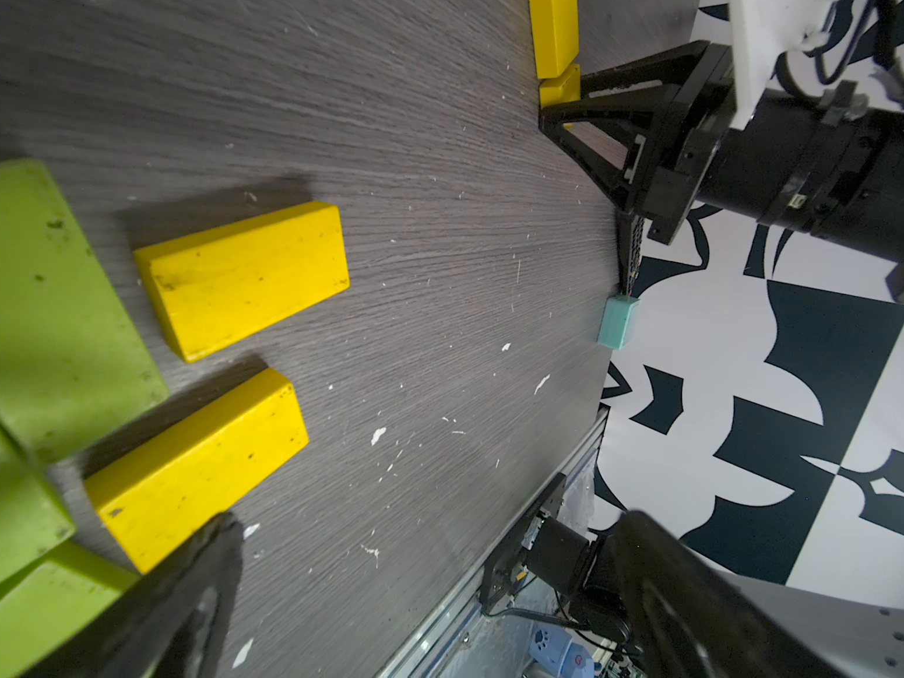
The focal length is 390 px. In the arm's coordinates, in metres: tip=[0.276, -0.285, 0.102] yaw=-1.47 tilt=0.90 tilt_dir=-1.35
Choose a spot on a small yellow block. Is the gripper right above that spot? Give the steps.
Small yellow block: pixel (157, 494)
Going straight down, the gripper lands at: (265, 421)
Offset right in the picture ≈ -0.035 m
Offset up in the picture ≈ -0.006 m
Picture right, in the arm's axes = (cos(yaw), sin(yaw)) = (cos(-1.47), sin(-1.47)) = (0.101, -0.995)
Picture up, in the arm's axes = (-sin(yaw), cos(yaw)) = (0.995, 0.101)
Move = offset right × picture right + offset up × picture up = -0.035 × (0.101, -0.995) + (-0.006) × (0.995, 0.101) = (-0.010, 0.034) m
New position = tip + move = (0.276, -0.285) + (-0.010, 0.034) = (0.266, -0.251) m
Distance to move = √((-0.010)² + 0.034²) = 0.035 m
Lined up (within 0.02 m)? 0.035 ≥ 0.02, so no
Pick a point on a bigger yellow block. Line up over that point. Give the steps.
Bigger yellow block: pixel (553, 35)
Going straight down, the gripper lands at: (265, 421)
Offset right in the picture ≈ 0.194 m
Offset up in the picture ≈ 0.137 m
Picture right, in the arm's axes = (cos(yaw), sin(yaw)) = (cos(-1.47), sin(-1.47)) = (0.101, -0.995)
Picture up, in the arm's axes = (-sin(yaw), cos(yaw)) = (0.995, 0.101)
Move = offset right × picture right + offset up × picture up = 0.194 × (0.101, -0.995) + 0.137 × (0.995, 0.101) = (0.156, -0.179) m
New position = tip + move = (0.276, -0.285) + (0.156, -0.179) = (0.432, -0.464) m
Distance to move = √(0.156² + (-0.179)²) = 0.237 m
Lined up already (within 0.02 m)? 0.237 ≥ 0.02, so no
